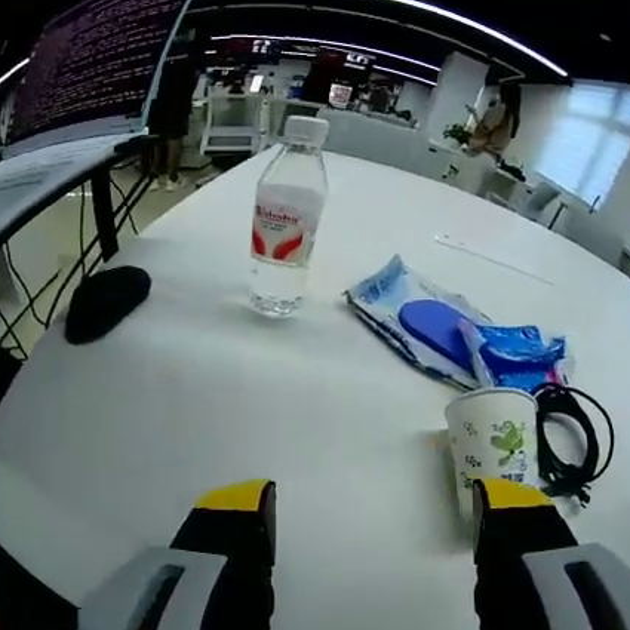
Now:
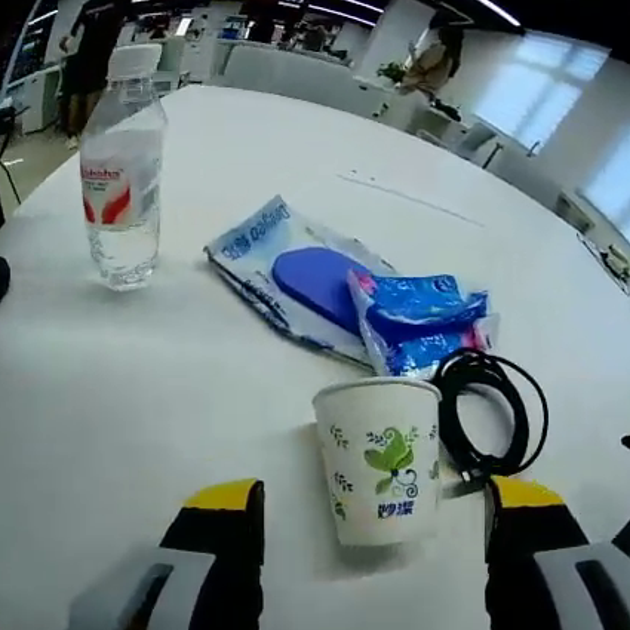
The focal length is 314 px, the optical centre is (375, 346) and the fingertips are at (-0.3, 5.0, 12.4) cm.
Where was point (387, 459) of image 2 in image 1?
[506, 443]
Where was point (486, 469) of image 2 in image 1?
[567, 474]
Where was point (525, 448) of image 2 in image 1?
[596, 461]
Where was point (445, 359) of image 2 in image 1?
[533, 390]
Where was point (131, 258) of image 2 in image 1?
[286, 291]
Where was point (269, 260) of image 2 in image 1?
[395, 306]
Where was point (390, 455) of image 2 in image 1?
[508, 440]
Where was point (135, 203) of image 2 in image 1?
[305, 247]
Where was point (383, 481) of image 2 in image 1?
[503, 458]
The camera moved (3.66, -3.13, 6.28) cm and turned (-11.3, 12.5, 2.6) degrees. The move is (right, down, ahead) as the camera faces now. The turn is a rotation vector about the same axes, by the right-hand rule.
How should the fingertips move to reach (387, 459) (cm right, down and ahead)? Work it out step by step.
In image 1: (506, 443)
Lens distortion: significant, but it mostly cancels in the depth
Corrected for the turn = (506, 443) rotated by (11.3, -12.5, -2.6) degrees = (430, 370)
Shift in y = 370 − 459 = -89 px
Pixels from centre = 370 − 346 = 24 px
Depth = (focal length × move down − pixels from centre × move ahead) ÷ shift = (314 × (-3.13) − 24 × 6.28) ÷ (-89) = (-982.82 − 150.72) ÷ (-89) = -1133.54 ÷ (-89) = 12.7 cm
Right of the camera ≈ 0.5 cm
Down from the camera ≈ 4.8 cm
From the fingertips = (right, down, depth) − fingertips = (0.5, 4.8, 12.7) − (-0.3, 5.0, 12.4) = (0.8, -0.2, 0.3) cm
Between the fingers? yes
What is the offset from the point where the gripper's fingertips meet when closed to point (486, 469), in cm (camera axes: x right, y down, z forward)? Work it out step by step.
In image 1: (567, 474)
Lens distortion: too large to triangulate
Depth by eye ≈ 20.2 cm
Right of the camera ≈ 8.0 cm
Down from the camera ≈ 8.8 cm
From the fingertips = (right, down, depth) − fingertips = (8.0, 8.8, 20.2) − (-0.3, 5.0, 12.4) = (8.3, 3.8, 7.8) cm
Between the fingers? no
